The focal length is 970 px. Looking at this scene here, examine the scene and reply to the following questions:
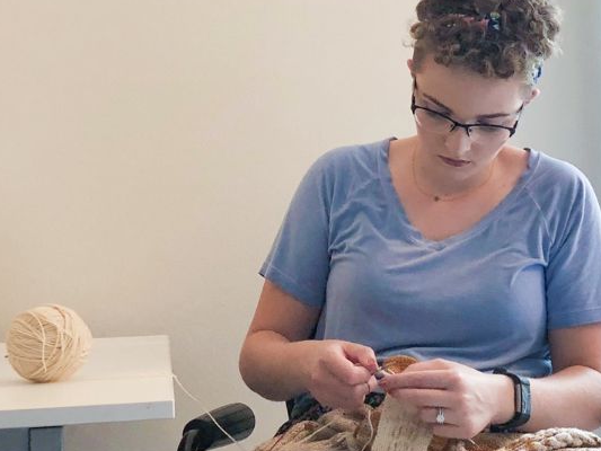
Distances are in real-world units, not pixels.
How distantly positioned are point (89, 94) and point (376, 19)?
0.56 metres

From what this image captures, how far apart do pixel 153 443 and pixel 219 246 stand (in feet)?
1.29

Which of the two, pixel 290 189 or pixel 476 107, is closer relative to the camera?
pixel 476 107

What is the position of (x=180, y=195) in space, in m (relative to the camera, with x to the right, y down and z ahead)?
(-0.23, -0.06, 1.84)

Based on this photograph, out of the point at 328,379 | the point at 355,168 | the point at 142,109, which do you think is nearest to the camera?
the point at 328,379

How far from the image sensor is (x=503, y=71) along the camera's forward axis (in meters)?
1.20

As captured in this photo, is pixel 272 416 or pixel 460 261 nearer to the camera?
pixel 460 261

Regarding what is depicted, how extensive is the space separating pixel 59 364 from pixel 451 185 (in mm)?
591

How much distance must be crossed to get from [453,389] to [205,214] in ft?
2.83

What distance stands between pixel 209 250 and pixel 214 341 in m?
0.17

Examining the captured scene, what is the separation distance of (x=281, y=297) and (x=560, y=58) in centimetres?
84

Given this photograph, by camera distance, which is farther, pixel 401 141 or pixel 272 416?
pixel 272 416

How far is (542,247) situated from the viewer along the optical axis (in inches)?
52.4

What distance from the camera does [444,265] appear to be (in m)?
1.30

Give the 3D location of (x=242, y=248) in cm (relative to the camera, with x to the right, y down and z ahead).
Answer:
(-11, 4, 185)

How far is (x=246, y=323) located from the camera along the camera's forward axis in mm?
1856

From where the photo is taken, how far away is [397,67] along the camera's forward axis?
6.15ft

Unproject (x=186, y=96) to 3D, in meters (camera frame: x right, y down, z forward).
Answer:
(-0.22, -0.24, 1.84)

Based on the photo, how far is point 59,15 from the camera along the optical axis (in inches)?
71.5

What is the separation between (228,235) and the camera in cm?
185

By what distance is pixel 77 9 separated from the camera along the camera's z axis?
71.6 inches

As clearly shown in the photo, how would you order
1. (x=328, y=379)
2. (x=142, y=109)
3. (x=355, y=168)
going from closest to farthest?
1. (x=328, y=379)
2. (x=355, y=168)
3. (x=142, y=109)

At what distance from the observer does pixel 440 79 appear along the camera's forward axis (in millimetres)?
1227
